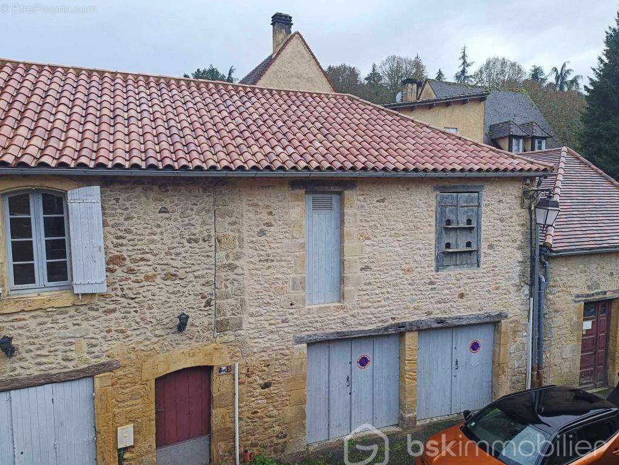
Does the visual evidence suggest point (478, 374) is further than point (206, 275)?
Yes

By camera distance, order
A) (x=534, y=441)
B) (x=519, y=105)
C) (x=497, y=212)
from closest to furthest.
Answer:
(x=534, y=441) → (x=497, y=212) → (x=519, y=105)

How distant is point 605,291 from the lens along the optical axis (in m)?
10.0

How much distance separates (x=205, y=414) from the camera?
7.40 m

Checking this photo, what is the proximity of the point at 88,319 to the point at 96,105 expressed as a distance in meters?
3.39

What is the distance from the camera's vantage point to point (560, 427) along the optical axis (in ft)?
19.4

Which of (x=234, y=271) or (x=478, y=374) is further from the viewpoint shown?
(x=478, y=374)

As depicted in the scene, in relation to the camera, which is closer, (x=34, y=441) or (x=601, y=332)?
(x=34, y=441)

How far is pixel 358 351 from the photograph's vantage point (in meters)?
8.39

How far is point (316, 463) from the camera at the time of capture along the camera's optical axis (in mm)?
7668

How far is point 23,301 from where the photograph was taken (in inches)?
236

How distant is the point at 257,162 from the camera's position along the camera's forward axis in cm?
682

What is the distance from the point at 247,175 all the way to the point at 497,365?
253 inches

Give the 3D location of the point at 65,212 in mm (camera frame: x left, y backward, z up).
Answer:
(3317, -6273, 270)

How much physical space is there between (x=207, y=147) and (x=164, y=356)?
3187mm

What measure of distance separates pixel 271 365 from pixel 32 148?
4666 millimetres

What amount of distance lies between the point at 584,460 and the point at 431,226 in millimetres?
4156

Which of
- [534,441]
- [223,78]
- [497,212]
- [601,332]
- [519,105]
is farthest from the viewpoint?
[223,78]

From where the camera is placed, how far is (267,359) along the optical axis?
7.52 m

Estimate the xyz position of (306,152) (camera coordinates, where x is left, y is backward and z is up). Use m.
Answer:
(0.04, -7.44, 1.30)

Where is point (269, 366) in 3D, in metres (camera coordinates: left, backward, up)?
(0.65, -7.55, -2.21)

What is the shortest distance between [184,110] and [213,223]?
2.36 m

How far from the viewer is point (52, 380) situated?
6233mm
